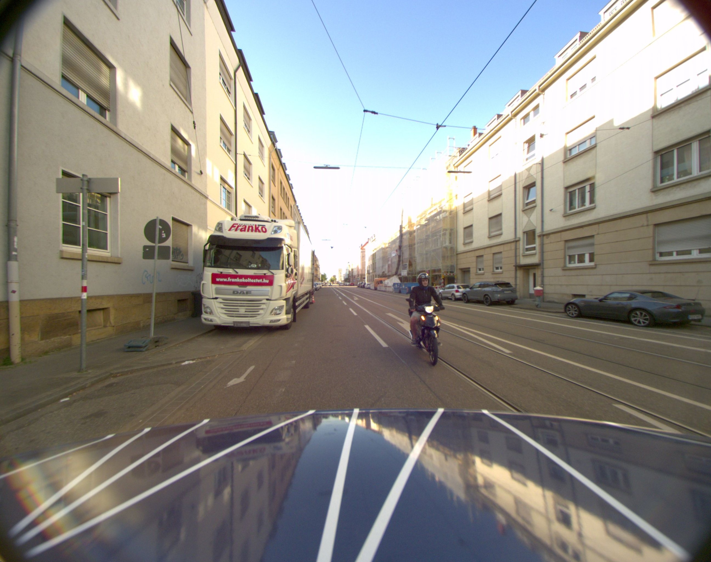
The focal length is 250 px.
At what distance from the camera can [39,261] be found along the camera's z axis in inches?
195

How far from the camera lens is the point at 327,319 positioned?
11.2m

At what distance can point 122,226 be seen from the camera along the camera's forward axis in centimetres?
693

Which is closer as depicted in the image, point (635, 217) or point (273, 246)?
point (273, 246)

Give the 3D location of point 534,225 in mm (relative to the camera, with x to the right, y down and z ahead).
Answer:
(12424, -4073, 17483)

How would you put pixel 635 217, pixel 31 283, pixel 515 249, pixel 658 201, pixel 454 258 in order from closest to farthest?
pixel 31 283
pixel 658 201
pixel 635 217
pixel 515 249
pixel 454 258

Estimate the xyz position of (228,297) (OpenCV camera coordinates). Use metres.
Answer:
(-3.58, 0.37, 6.95)

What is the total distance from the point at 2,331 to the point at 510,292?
19.5 meters

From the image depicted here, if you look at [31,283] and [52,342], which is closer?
[31,283]

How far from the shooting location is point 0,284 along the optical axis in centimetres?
434

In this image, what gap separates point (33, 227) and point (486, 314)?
15.2 metres

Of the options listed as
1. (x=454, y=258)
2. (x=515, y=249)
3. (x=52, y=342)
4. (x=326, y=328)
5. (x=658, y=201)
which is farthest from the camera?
(x=454, y=258)

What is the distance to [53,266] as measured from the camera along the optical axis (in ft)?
17.0

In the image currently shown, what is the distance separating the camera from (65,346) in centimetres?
540

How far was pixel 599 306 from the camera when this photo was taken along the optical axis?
981cm

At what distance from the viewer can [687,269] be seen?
1000cm

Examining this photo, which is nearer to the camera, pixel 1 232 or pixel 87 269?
pixel 1 232

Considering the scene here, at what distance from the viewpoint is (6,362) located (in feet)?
14.2

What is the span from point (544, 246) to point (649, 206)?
5.50 meters

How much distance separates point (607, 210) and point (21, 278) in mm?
21177

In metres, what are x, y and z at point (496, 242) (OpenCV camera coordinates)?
(11.95, -3.55, 21.44)

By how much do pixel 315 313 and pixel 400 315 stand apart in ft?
15.5

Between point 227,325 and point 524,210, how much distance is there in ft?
67.3
